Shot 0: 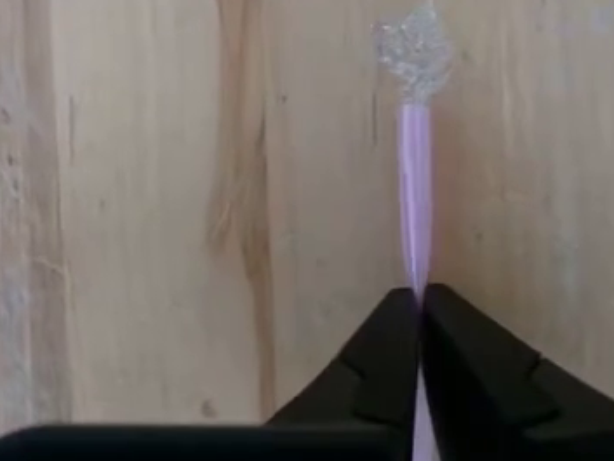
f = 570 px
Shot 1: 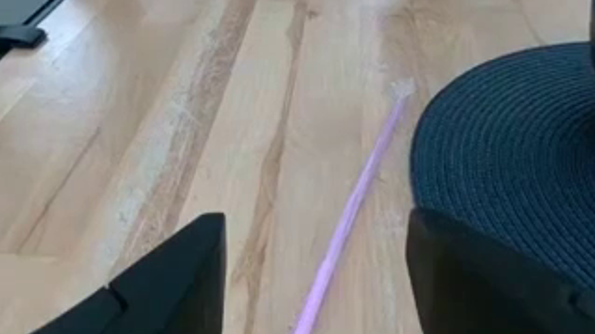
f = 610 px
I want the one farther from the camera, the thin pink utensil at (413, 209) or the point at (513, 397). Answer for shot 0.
The thin pink utensil at (413, 209)
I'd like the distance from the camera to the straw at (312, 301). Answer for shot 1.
10.8 inches
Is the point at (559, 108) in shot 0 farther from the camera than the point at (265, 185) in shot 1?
Nope
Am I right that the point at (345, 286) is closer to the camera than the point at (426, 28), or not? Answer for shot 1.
Yep
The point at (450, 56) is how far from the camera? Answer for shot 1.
18.2 inches
